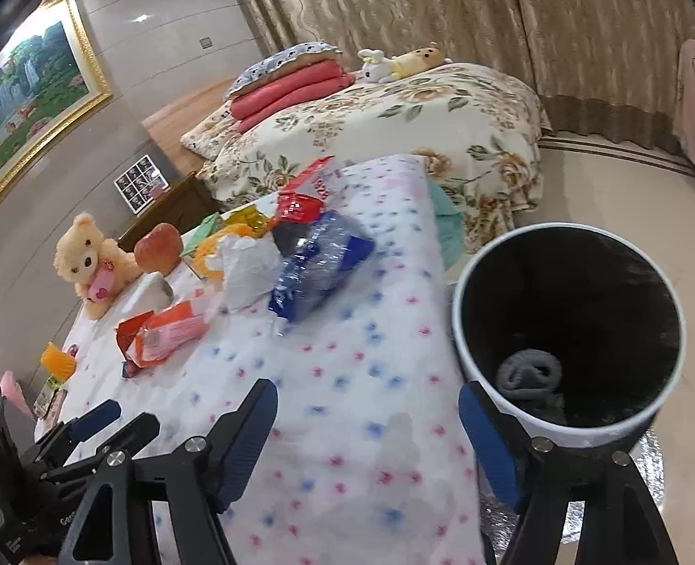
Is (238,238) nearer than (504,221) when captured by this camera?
Yes

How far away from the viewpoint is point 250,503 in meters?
0.143

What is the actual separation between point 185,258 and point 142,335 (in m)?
0.135

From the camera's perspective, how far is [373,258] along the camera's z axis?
26.4cm

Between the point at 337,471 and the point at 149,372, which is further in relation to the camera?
the point at 149,372

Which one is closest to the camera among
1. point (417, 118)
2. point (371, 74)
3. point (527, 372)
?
point (527, 372)

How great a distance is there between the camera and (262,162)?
1159 millimetres

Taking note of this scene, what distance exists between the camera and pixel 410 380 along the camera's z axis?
17.2 cm

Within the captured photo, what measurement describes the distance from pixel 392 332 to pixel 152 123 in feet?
6.062

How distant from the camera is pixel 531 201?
77.3cm

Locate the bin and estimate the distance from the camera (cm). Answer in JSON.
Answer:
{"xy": [568, 333], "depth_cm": 26.8}

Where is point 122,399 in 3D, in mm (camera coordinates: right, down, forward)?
(-274, 132, 267)

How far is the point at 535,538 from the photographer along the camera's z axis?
3.5cm

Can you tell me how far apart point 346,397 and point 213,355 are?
0.147 m

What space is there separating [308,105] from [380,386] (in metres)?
1.247

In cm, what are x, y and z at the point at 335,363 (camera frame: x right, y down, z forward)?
(-0.8, 5.5, 20.1)

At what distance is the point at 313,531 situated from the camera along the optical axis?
12.1cm

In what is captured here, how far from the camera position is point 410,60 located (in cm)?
101.5
